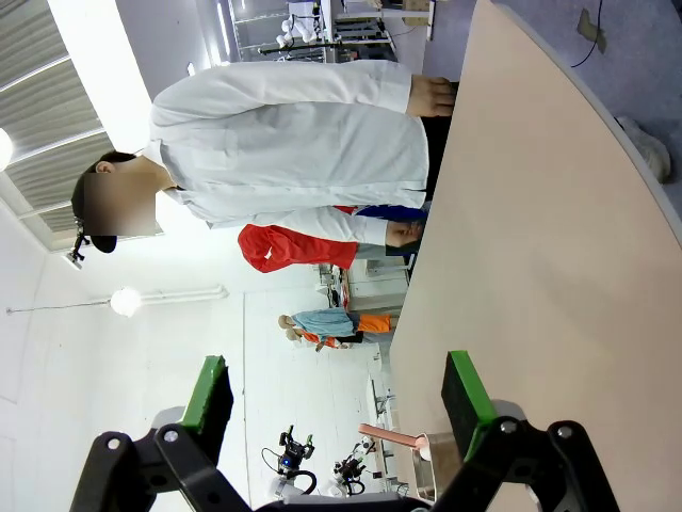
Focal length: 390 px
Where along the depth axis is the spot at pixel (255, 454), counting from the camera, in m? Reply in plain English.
Measured from the camera, the spot at pixel (255, 454) is 5.00 metres away.
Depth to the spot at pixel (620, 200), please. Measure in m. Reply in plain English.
The distance between the lens and the spot at pixel (620, 200) is 0.20 metres.
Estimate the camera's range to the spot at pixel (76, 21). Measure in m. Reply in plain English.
The z-distance from the camera to the spot at pixel (76, 21) is 1.93 metres.
